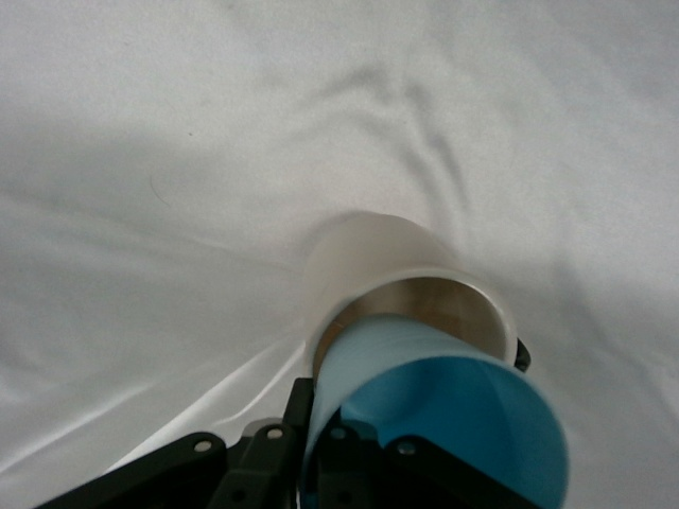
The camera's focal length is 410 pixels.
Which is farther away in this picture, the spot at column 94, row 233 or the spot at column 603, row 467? The spot at column 603, row 467.
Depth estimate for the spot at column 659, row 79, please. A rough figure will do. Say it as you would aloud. Two hundred forty-three millimetres.
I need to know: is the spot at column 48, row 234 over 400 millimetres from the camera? No.
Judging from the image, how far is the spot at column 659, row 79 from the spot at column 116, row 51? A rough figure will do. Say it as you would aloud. Three hundred thirteen millimetres.
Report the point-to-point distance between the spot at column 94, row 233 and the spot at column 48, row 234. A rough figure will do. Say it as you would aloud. Twenty-seven millimetres.
